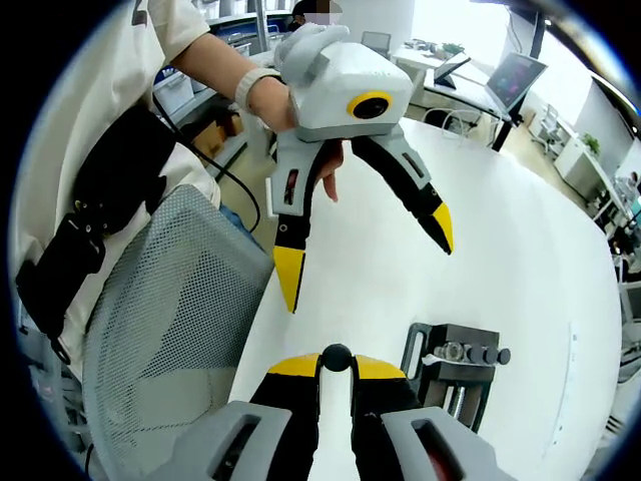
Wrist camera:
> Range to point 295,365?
roughly 8.8 centimeters
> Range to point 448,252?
roughly 18.7 centimeters
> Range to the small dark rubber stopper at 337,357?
roughly 12.0 centimeters
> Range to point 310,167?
roughly 14.5 centimeters
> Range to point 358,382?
roughly 8.0 centimeters
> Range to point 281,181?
roughly 14.1 centimeters
